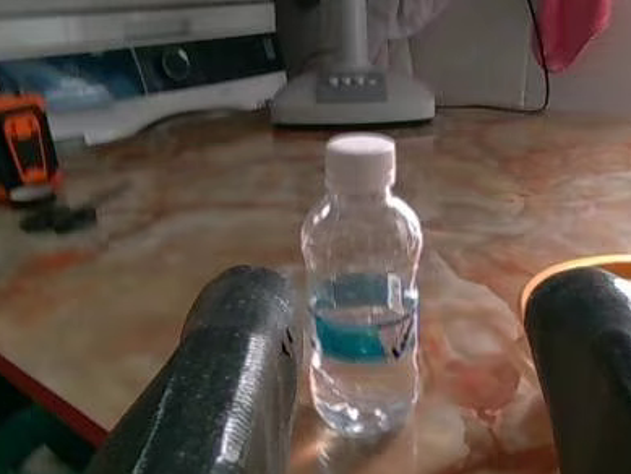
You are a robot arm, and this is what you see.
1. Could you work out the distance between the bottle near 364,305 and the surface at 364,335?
around 0.013 metres
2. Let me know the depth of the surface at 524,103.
around 1.047 metres
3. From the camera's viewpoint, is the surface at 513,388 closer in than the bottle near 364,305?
no
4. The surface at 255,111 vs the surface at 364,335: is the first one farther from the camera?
yes
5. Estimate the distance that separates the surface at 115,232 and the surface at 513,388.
around 0.372 metres
